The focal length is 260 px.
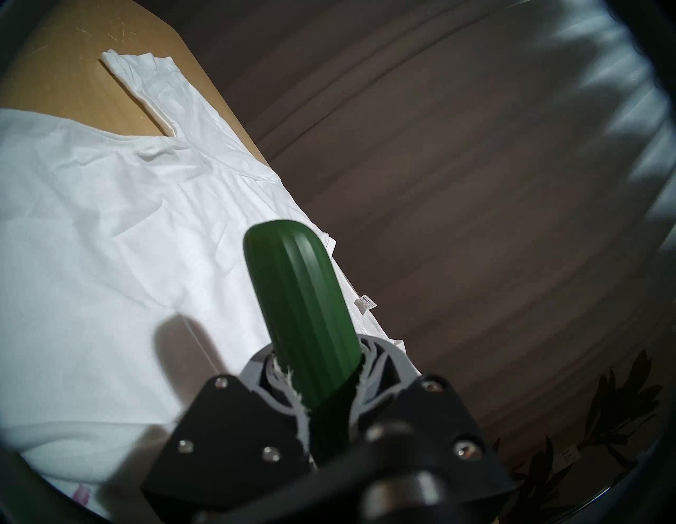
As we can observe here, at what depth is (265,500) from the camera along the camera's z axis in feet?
0.14

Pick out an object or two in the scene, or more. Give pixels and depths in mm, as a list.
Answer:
- fur roller (303,311): 87 mm

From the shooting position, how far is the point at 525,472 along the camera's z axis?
2.620 feet

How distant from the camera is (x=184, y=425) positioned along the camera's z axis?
0.06m

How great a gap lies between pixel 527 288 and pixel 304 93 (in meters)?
1.14

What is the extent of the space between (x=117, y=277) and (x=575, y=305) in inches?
53.30

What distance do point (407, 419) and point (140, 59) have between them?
1.172 ft

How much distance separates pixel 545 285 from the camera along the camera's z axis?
35.62 inches

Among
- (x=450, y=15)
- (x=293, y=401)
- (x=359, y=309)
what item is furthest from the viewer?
(x=450, y=15)

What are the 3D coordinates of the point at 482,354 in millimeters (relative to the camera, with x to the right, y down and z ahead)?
(617, 387, 992)

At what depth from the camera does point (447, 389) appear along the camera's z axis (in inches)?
2.96

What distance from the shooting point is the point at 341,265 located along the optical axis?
104.5 centimetres

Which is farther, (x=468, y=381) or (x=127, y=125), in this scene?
(x=468, y=381)

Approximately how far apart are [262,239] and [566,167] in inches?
49.16

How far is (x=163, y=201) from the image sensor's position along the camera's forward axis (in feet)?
0.48

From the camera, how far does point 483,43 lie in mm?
794

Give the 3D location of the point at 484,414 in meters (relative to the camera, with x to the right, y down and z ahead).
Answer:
(0.682, 0.690, 1.031)

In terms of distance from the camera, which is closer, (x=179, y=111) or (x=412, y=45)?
(x=179, y=111)
